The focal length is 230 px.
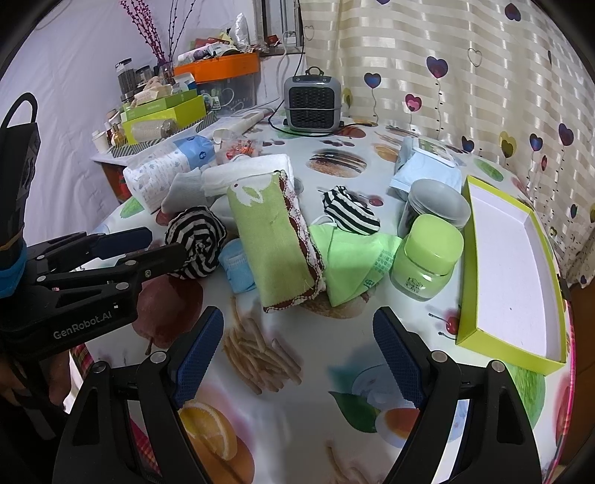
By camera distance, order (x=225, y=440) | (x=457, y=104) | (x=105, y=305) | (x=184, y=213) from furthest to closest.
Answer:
(x=457, y=104) → (x=184, y=213) → (x=225, y=440) → (x=105, y=305)

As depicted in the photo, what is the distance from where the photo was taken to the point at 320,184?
0.313 metres

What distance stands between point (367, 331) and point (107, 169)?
120.5 centimetres

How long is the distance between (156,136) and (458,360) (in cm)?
70.1

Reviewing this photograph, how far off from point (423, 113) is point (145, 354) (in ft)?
2.449

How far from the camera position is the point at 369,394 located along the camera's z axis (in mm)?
135

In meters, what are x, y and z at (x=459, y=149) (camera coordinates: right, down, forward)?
(0.437, -0.269, 0.453)

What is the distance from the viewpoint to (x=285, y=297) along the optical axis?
164mm

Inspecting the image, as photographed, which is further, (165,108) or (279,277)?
(165,108)

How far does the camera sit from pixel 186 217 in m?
0.206

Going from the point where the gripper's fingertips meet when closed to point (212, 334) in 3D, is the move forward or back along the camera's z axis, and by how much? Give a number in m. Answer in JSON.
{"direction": "back", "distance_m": 0.032}

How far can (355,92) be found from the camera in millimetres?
519

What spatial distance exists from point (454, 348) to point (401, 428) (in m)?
0.083

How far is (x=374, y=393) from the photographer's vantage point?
0.136 m

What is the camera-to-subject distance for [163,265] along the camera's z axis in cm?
13.2

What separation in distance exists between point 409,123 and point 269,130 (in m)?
0.383

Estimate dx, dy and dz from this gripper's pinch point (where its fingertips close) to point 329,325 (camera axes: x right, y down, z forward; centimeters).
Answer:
(2.6, 2.4, 4.7)

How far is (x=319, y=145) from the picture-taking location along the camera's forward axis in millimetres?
414

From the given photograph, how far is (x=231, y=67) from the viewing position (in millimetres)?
513

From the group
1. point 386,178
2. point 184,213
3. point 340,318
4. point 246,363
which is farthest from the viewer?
point 386,178

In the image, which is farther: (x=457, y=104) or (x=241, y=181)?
(x=457, y=104)

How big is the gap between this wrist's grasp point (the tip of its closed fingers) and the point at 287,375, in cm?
6.0

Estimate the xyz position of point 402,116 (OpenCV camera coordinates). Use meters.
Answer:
(0.292, -0.366, 0.502)

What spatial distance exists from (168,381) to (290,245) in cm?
12.6

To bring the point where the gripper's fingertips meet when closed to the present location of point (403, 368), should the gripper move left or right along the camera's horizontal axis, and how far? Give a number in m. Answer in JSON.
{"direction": "right", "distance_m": 0.042}

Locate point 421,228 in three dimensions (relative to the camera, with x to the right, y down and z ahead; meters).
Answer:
(0.100, -0.017, 0.163)

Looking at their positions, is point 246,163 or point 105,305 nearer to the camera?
point 105,305
